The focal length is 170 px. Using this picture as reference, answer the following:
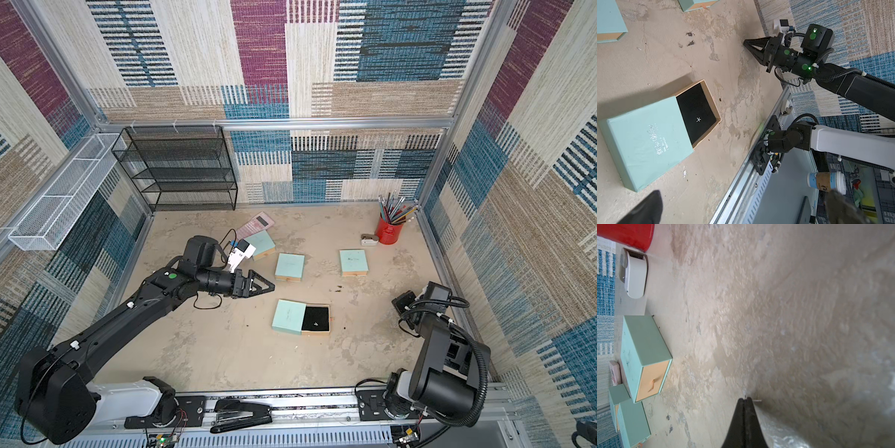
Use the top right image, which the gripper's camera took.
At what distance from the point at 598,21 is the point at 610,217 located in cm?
21.5

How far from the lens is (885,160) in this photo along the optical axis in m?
0.361

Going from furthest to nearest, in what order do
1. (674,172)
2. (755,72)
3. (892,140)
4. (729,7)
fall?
1. (755,72)
2. (729,7)
3. (892,140)
4. (674,172)

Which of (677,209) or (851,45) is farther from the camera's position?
(851,45)

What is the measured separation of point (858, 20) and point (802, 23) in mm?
167

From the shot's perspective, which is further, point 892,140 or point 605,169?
point 892,140

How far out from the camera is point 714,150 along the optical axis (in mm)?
352

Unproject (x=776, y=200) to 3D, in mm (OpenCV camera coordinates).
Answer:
(93, 254, 536)

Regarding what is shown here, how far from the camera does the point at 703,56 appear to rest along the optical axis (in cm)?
34.6

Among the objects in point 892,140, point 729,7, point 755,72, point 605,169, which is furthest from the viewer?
point 755,72

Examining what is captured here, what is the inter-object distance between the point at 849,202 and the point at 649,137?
221 millimetres

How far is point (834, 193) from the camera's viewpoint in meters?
0.096

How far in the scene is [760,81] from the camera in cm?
53.0

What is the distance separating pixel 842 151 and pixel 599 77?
1.557ft

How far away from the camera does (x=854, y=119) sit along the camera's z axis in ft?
2.183

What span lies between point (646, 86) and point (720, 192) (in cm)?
23.6

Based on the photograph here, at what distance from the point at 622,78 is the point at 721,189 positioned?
264mm

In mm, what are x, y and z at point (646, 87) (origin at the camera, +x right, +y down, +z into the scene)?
(-151, -35, 253)

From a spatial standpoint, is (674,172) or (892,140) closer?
(674,172)

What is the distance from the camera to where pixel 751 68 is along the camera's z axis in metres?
0.496

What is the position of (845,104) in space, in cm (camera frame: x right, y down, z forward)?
(38.5, -3.1, 64.8)

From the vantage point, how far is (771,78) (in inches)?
23.51

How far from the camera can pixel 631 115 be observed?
0.670 ft
